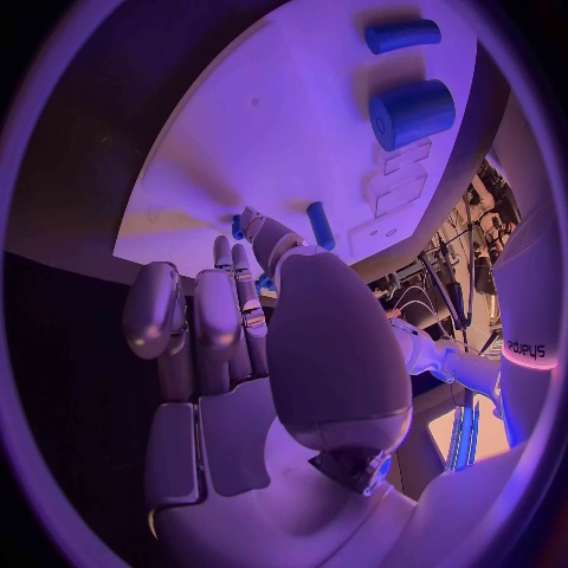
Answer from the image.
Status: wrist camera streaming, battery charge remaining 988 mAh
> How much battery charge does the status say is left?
988 mAh
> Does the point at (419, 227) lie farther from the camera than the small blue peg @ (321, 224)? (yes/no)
Yes
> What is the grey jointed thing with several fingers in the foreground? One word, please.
Hand
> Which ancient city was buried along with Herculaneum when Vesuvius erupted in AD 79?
Pompeii was buried in that eruption.
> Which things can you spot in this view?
Robot hand, pale board, blue cylinders, cables, another robot arm
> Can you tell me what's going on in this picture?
A robotic hand reaches over a pale board with blue cylindrical pieces on it, all bathed in purple light.
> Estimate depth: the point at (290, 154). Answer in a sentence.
I'd say 10.4cm.
